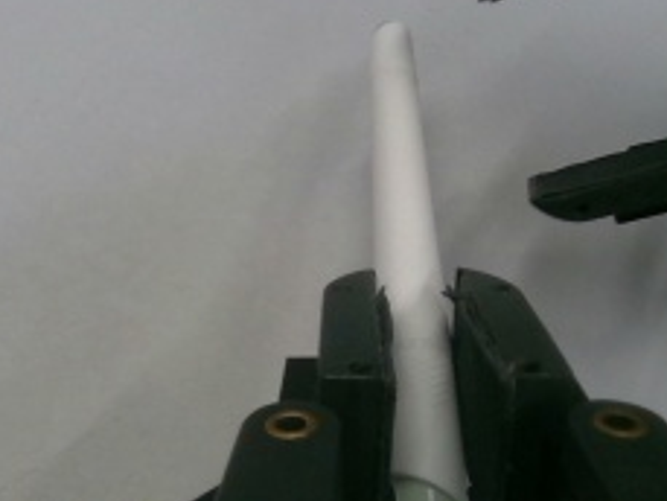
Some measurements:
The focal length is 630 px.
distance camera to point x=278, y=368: 0.159 m
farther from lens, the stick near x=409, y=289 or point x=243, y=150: Point x=243, y=150
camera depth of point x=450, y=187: 0.204 m
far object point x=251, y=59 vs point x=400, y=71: Point x=251, y=59
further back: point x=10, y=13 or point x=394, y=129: Point x=10, y=13
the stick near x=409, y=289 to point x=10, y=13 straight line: 0.211 m
